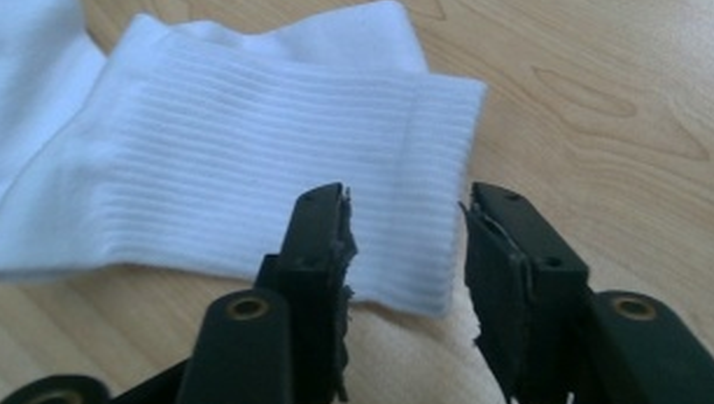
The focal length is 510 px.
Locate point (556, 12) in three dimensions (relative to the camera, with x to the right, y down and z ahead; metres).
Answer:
(0.074, -0.070, 0.184)

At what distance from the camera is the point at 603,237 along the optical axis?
0.152 m

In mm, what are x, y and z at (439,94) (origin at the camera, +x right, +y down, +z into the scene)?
(26, -33, 156)

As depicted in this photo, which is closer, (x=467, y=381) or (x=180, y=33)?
(x=467, y=381)

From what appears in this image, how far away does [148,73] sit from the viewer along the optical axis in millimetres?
166

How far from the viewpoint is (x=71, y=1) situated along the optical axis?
0.178 metres

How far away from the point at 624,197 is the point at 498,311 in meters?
0.096

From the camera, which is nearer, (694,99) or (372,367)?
(372,367)

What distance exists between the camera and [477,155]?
165 millimetres

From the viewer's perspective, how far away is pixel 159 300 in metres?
0.155

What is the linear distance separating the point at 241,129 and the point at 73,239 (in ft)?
0.188

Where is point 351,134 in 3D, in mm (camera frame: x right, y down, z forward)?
(-2, -21, 157)

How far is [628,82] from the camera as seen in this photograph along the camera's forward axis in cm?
17.1

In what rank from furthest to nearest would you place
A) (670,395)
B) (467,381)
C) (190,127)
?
(190,127), (467,381), (670,395)

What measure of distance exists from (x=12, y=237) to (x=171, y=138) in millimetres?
51

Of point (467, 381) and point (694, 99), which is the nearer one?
point (467, 381)

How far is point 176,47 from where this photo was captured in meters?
0.169

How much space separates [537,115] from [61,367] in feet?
0.552

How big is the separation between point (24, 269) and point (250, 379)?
107 mm

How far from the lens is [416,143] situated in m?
0.150

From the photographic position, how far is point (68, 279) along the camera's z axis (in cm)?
16.0

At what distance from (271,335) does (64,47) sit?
0.548ft

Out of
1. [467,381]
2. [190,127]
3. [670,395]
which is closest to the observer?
[670,395]
